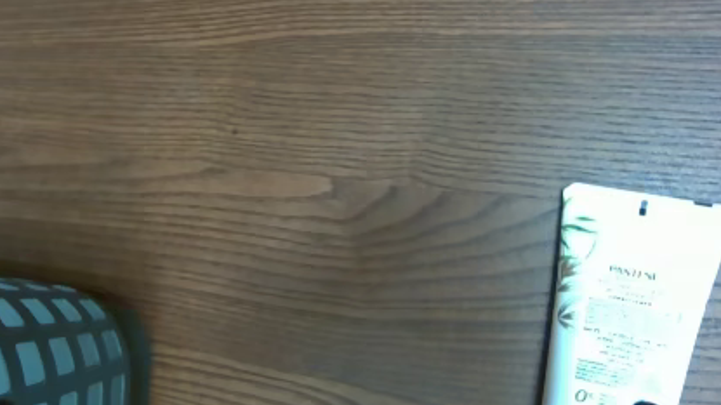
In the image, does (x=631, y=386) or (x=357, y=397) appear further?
(x=357, y=397)

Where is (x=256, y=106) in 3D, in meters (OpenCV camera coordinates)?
(-0.067, -0.061, 0.362)

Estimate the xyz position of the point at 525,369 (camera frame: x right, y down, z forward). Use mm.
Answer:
(90, 92, 312)

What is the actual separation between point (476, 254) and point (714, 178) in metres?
0.123

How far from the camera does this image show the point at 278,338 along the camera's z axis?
0.347 m

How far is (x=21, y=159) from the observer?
16.01 inches

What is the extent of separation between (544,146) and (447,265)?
0.083m

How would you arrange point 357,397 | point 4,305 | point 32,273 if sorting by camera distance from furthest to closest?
point 32,273
point 357,397
point 4,305

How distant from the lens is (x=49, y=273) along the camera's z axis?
15.49 inches

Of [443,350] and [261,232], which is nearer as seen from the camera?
[443,350]

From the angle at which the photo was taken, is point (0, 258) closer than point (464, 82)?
No

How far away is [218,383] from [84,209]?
0.158 m

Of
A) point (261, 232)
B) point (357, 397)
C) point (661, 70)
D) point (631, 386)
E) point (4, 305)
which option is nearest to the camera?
point (4, 305)

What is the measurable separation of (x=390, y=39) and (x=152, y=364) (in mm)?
262

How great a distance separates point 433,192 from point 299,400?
151mm

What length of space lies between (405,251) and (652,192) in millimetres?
132

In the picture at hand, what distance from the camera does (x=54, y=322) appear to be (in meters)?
0.280

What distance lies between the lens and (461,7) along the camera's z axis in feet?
1.102

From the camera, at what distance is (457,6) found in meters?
0.337

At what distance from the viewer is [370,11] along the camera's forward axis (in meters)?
0.349

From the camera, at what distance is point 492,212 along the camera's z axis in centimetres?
32.3

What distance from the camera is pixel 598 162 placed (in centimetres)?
31.2

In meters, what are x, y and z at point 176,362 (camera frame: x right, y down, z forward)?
(-0.123, 0.107, 0.364)
